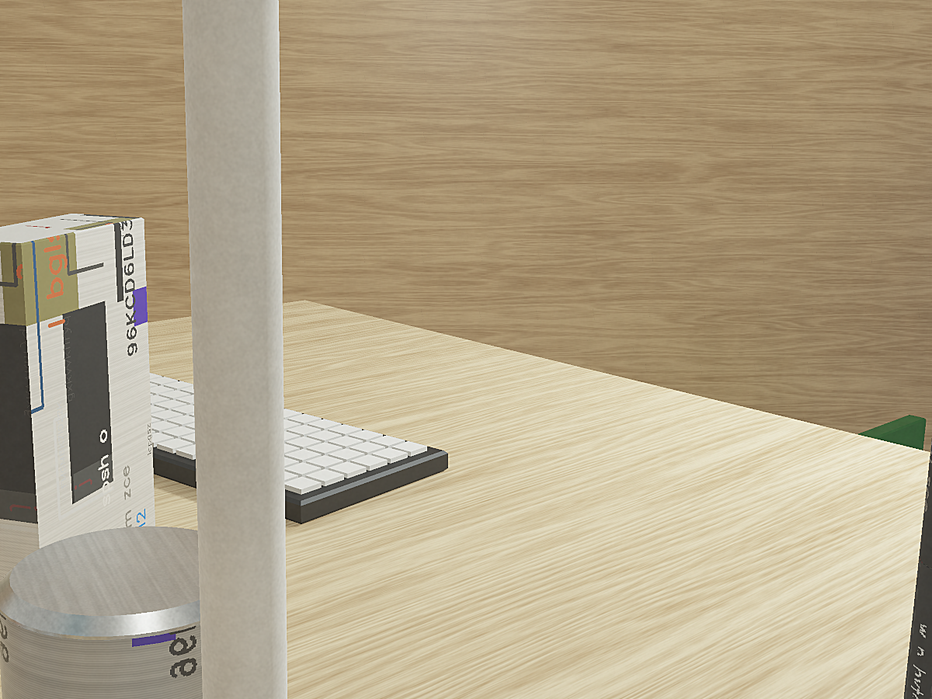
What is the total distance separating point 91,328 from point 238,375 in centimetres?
37.6

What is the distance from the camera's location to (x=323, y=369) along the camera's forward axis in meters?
1.057

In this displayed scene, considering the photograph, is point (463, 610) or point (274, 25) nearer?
point (274, 25)

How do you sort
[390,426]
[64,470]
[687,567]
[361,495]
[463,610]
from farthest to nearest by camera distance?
1. [390,426]
2. [361,495]
3. [687,567]
4. [463,610]
5. [64,470]

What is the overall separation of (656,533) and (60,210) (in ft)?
8.827

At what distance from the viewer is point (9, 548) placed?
53.3cm

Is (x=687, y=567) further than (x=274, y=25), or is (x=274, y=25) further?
(x=687, y=567)

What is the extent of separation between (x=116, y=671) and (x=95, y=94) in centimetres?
293.1

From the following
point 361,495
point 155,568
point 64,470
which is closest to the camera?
point 155,568

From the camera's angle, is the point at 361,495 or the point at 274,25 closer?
the point at 274,25

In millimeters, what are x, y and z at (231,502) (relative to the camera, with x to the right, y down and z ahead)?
(-39, 25, 205)

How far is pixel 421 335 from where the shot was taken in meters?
1.197

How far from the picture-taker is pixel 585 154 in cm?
324.5

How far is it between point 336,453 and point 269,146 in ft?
1.939

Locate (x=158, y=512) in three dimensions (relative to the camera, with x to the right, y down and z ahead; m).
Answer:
(-0.176, 0.094, 0.717)

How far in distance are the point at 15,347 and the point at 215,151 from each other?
35.1 cm

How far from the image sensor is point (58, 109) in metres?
3.053

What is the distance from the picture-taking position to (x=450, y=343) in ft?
3.817

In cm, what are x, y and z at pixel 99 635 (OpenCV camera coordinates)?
(-9.7, 7.6, 32.9)

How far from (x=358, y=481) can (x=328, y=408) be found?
0.682 feet

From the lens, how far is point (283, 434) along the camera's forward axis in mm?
210

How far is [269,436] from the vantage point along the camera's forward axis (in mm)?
206

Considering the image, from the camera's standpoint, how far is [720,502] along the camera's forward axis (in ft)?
2.474
